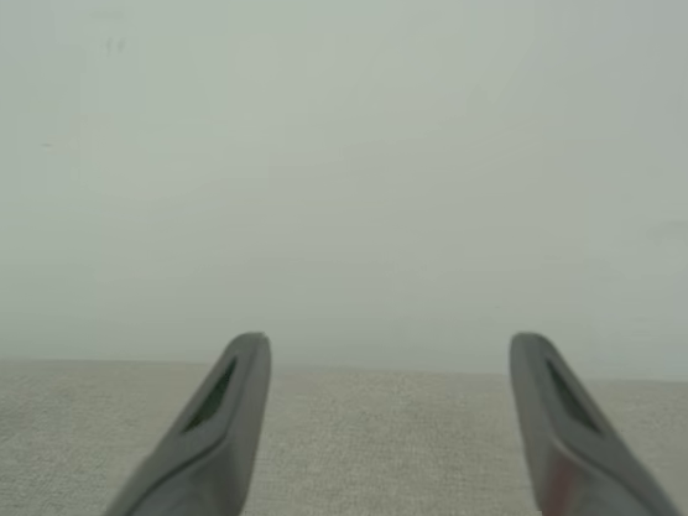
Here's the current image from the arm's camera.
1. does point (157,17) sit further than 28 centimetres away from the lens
yes
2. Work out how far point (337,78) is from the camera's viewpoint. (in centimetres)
59.4
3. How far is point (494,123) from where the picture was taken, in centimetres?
57.3
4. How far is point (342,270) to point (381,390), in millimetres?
227
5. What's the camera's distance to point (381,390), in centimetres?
44.5
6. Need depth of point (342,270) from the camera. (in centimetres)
65.3
